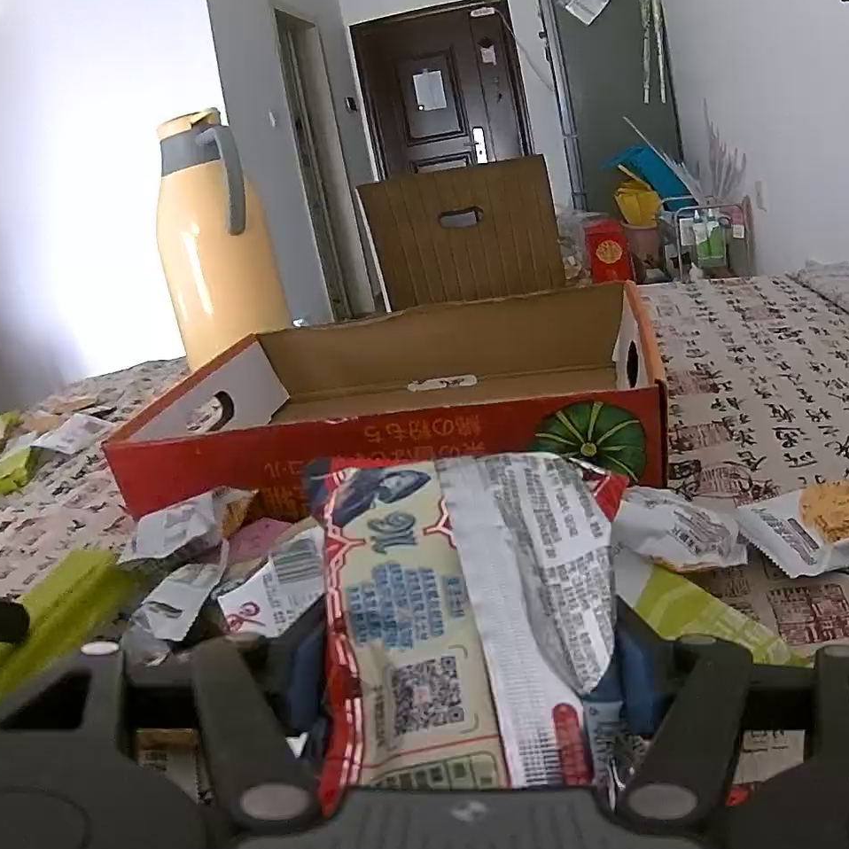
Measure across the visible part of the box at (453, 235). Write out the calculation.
Real size ≈ 37.5 cm
Opposite edges: (375, 247), (556, 220)
Size in the image = √((556 - 375)² + (247 - 220)²) = 183 px
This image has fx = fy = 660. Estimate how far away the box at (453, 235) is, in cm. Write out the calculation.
Distance from the camera = focal length × real size / size in the image = 660 × 37.5 / 183 = 135.2 cm
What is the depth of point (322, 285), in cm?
363.3
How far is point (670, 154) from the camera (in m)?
2.815
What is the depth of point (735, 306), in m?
0.639
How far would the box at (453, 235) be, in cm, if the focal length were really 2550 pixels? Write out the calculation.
Distance from the camera = focal length × real size / size in the image = 2550 × 37.5 / 183 = 522.5 cm
